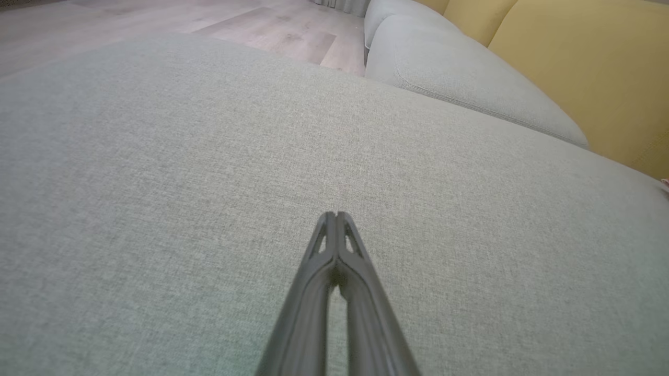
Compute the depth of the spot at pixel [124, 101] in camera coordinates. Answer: 20.9cm.
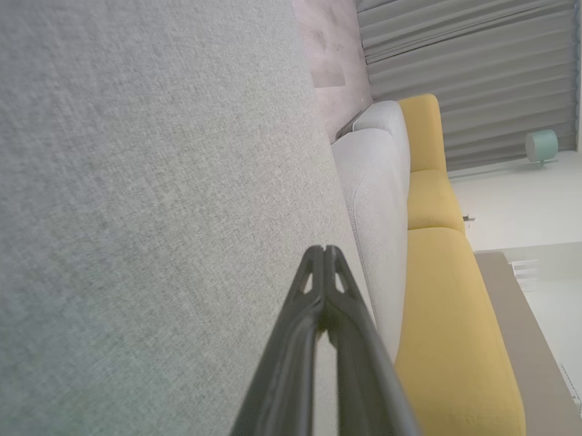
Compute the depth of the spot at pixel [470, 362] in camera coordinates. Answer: 78.7cm.
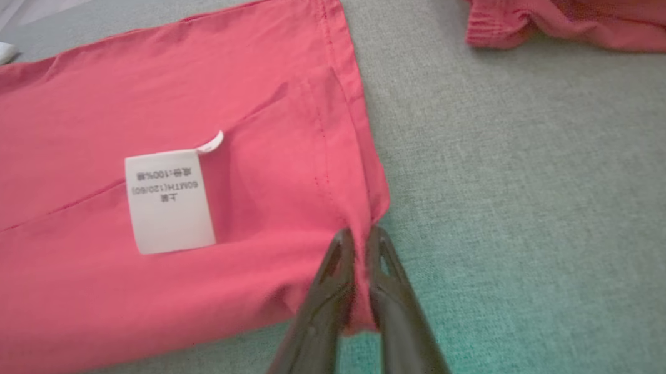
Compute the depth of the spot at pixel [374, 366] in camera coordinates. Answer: 10.9cm.
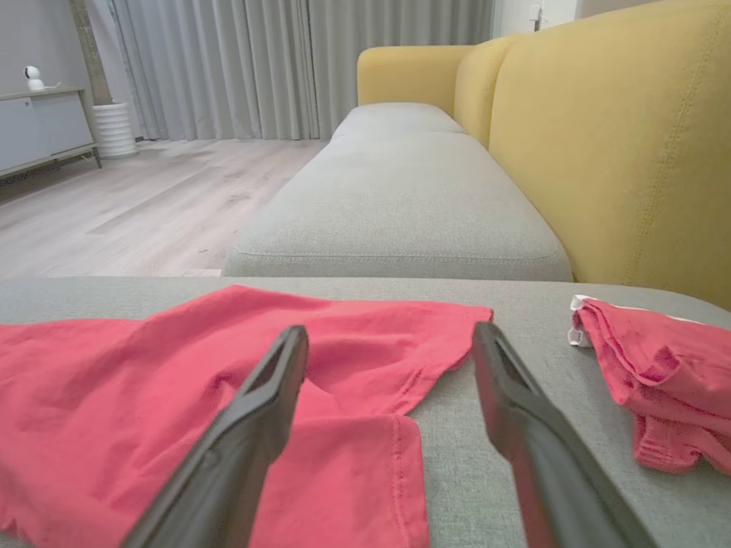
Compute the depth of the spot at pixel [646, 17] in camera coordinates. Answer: 56.1cm.
